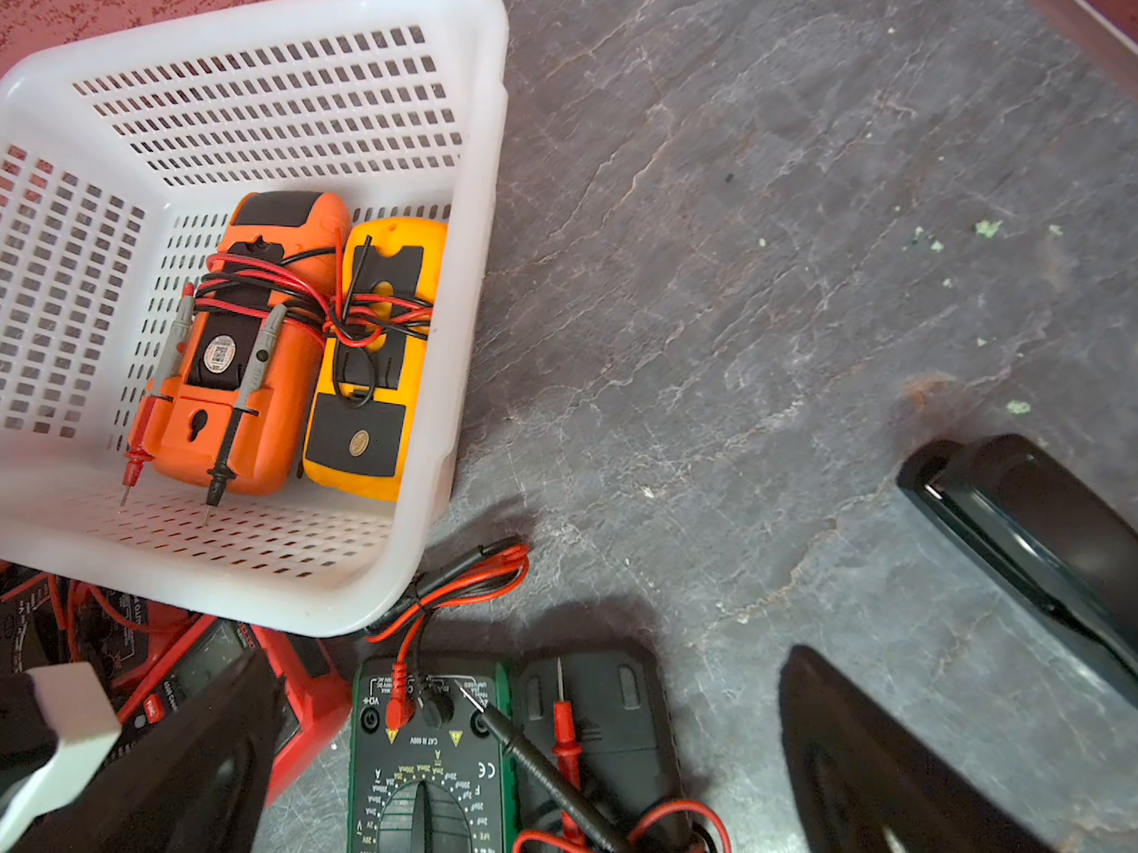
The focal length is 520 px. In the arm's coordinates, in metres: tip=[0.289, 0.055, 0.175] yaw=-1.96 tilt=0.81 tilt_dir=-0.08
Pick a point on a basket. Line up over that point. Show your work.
Basket: at (477, 172)
Spot straight below the gripper: (630, 606)
Error right in the image: about -0.036 m
Error up in the image: about 0.152 m
Image right, in the arm's axes = (cos(yaw), sin(yaw)) = (cos(-1.96), sin(-1.96)) = (-0.379, -0.925)
Image up, in the arm's axes = (-sin(yaw), cos(yaw)) = (0.925, -0.379)
Move = error right * image right + error up * image up = -0.036 * (-0.379, -0.925) + 0.152 * (0.925, -0.379) = (0.154, -0.024) m
New position = tip + move = (0.289, 0.055) + (0.154, -0.024) = (0.443, 0.031) m
Length of the move = sqrt(0.154^2 + (-0.024)^2) = 0.156 m
Lined up to begin with (within 0.02 m)? 0.156 >= 0.02, so no
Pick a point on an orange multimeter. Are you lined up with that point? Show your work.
Orange multimeter: at (246, 350)
Spot straight below the gripper: (630, 606)
Error right in the image: about -0.188 m
Error up in the image: about 0.119 m
Image right, in the arm's axes = (cos(yaw), sin(yaw)) = (cos(-1.96), sin(-1.96)) = (-0.379, -0.925)
Image up, in the arm's axes = (-sin(yaw), cos(yaw)) = (0.925, -0.379)
Move = error right * image right + error up * image up = -0.188 * (-0.379, -0.925) + 0.119 * (0.925, -0.379) = (0.181, 0.129) m
New position = tip + move = (0.289, 0.055) + (0.181, 0.129) = (0.470, 0.184) m
Length of the move = sqrt(0.181^2 + 0.129^2) = 0.222 m
Lined up (within 0.02 m)? 0.222 >= 0.02, so no
